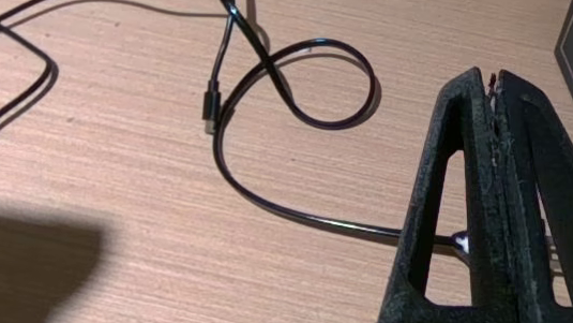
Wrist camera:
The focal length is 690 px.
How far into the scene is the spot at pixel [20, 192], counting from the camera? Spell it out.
Three hundred sixty-four millimetres
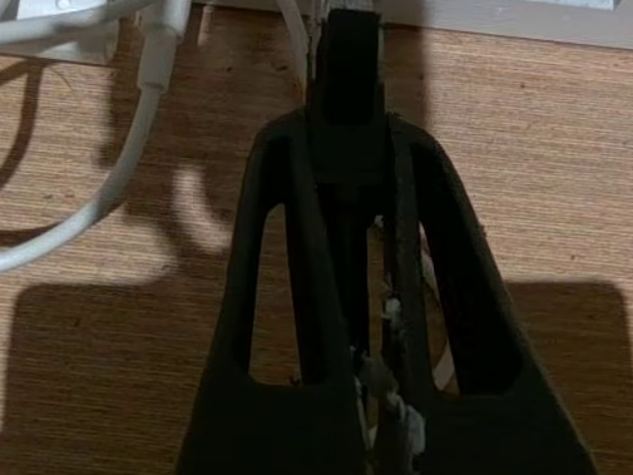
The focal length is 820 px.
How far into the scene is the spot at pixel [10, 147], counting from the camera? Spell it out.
One hundred fifty-one millimetres
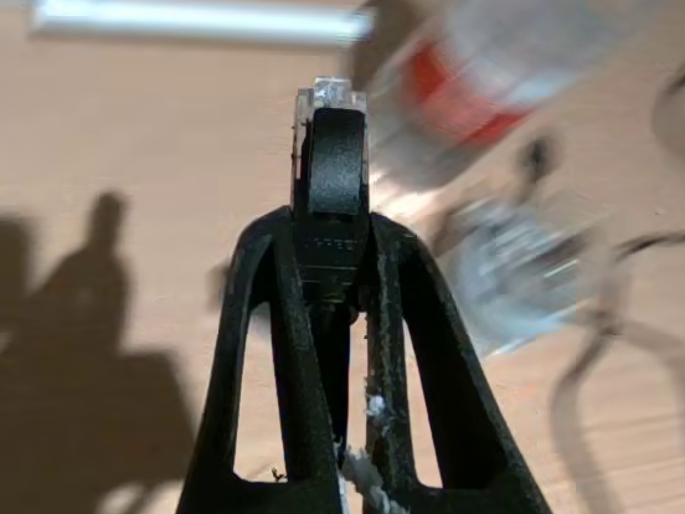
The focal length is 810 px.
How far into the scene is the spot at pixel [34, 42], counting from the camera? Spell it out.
Three hundred eighty millimetres
